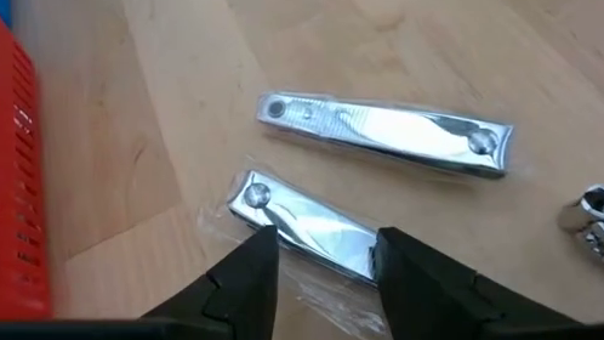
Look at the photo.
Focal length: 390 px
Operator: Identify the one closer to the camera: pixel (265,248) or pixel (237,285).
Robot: pixel (237,285)
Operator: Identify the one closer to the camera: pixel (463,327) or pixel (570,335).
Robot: pixel (570,335)
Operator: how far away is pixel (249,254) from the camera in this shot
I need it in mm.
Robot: 85 millimetres
